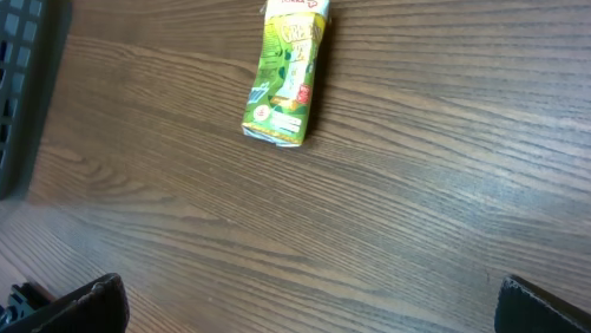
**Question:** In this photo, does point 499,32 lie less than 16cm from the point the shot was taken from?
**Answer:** nope

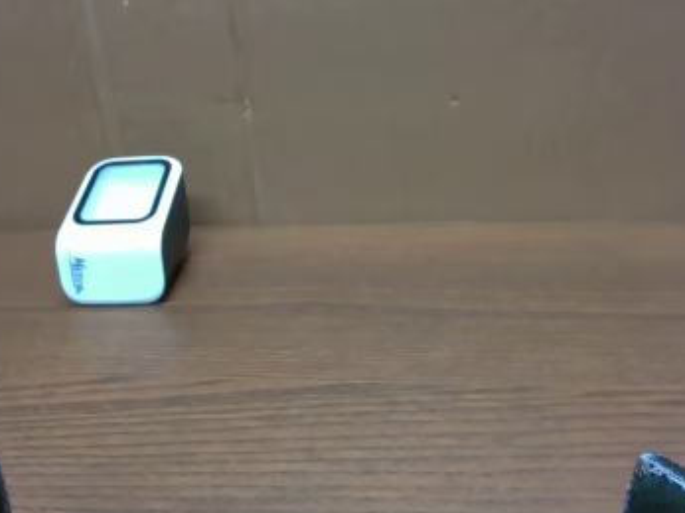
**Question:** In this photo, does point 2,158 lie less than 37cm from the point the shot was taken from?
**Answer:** nope

